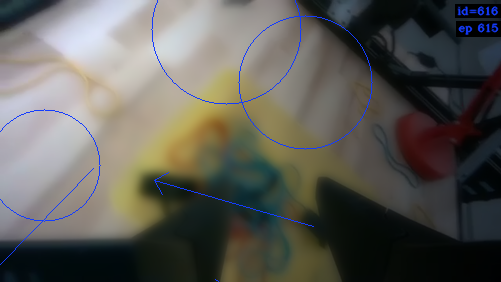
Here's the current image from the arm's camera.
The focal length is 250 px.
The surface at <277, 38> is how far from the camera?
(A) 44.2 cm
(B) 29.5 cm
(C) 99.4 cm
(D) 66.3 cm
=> (A)
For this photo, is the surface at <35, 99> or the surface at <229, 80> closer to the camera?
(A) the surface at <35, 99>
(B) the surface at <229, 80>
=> (A)
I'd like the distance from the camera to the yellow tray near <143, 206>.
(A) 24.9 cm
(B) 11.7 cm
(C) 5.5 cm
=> (A)
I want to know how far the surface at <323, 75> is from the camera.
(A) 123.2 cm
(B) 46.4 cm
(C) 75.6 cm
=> (B)
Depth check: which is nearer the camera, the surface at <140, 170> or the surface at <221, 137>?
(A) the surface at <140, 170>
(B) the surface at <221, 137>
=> (A)
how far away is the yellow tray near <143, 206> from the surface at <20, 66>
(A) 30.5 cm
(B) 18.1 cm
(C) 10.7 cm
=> (B)
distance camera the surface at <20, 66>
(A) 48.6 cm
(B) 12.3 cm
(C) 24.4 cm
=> (C)
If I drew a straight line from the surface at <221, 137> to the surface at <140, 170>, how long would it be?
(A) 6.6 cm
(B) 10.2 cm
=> (B)
